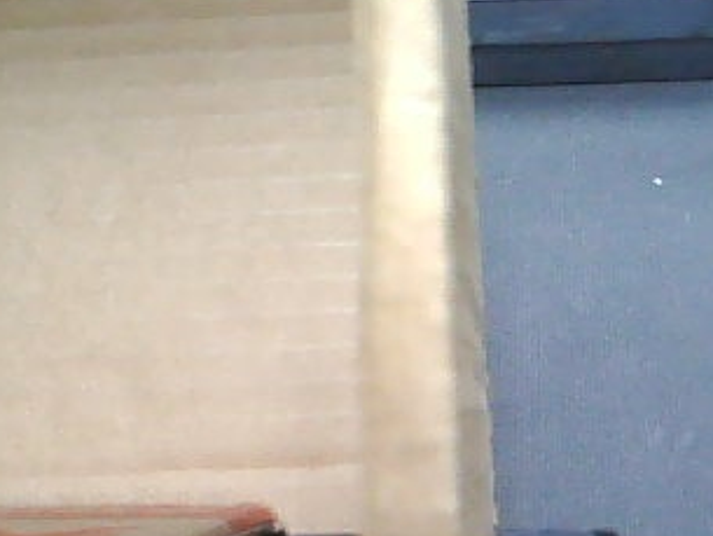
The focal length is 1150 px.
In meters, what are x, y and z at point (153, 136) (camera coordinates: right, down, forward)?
(-0.048, -0.031, 0.283)

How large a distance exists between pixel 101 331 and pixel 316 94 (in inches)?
2.99

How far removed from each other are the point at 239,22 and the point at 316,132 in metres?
0.033

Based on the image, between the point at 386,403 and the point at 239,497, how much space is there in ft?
0.652

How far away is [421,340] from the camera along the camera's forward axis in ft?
0.245

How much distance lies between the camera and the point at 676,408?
1.920ft

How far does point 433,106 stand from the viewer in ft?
0.256

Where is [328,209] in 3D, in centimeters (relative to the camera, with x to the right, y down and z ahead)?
(-0.6, -1.4, 28.0)

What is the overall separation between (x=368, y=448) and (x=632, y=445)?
1.706 feet

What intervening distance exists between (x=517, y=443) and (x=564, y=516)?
0.051m

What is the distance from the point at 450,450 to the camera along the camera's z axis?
0.241ft

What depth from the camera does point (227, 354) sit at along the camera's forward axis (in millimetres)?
274

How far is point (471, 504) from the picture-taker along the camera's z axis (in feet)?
0.262

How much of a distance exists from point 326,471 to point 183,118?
9.1 cm

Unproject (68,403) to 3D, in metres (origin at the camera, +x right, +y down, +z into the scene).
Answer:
(-0.066, 0.032, 0.274)

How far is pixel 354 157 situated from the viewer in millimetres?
282

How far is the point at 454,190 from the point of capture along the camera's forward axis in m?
0.078

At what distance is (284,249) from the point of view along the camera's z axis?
10.95 inches

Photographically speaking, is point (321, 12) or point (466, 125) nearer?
point (466, 125)
